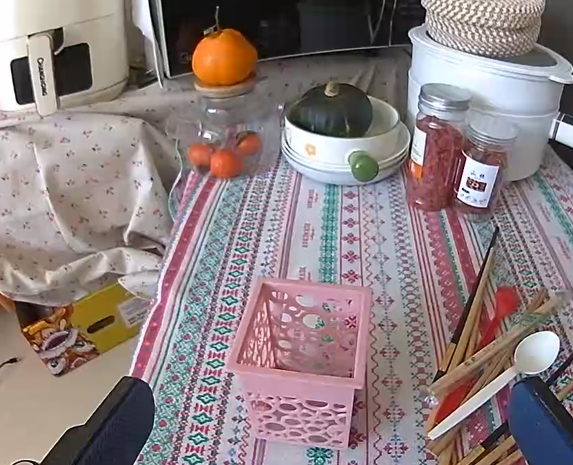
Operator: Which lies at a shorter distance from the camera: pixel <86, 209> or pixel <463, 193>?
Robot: pixel <463, 193>
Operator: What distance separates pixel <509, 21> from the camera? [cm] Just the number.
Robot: 39.1
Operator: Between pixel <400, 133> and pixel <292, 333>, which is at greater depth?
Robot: pixel <400, 133>
